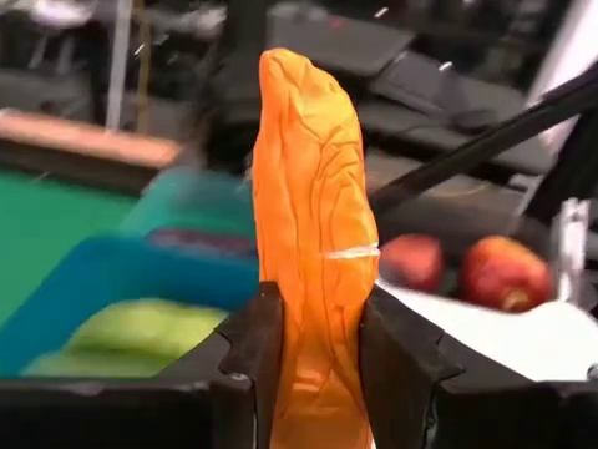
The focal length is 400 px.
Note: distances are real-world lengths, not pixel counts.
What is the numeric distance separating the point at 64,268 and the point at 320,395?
24.4 centimetres

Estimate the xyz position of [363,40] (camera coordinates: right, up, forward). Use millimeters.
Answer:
(141, 407, 900)

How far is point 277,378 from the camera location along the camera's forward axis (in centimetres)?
8.7

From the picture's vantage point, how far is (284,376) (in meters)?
0.091

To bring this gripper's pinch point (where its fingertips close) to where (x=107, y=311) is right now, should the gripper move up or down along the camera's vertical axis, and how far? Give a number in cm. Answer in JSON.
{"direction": "down", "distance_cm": 4.2}

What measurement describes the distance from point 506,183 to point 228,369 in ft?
2.314

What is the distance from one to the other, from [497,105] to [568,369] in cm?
69.8

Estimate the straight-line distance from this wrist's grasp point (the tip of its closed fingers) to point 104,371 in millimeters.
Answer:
181

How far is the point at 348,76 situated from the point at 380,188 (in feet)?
1.085

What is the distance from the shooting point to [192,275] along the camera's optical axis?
32.5 centimetres

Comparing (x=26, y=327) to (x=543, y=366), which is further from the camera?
(x=543, y=366)

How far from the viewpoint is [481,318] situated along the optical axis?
315 millimetres

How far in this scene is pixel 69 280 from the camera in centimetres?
26.9

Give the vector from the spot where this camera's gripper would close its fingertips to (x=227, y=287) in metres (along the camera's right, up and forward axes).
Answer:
(-0.065, -0.031, 0.218)

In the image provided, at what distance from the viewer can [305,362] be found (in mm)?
92

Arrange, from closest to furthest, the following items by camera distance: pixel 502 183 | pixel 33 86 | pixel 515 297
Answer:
1. pixel 515 297
2. pixel 502 183
3. pixel 33 86

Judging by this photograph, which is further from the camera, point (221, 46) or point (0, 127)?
point (0, 127)

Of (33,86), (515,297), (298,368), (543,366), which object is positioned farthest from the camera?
(33,86)

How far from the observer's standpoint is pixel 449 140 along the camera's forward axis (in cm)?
67.7

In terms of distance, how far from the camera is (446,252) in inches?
16.76

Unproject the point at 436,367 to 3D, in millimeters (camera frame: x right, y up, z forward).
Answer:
(21, -22, 63)

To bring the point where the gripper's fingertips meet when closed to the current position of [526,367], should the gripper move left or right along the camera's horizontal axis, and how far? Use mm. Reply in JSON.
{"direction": "right", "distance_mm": 150}

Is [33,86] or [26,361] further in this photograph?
[33,86]

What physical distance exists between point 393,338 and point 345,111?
0.182 feet

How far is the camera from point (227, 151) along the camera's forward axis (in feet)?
1.376

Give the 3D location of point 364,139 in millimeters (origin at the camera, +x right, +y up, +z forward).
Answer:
(110, 144, 691)

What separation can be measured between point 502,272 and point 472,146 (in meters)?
0.128
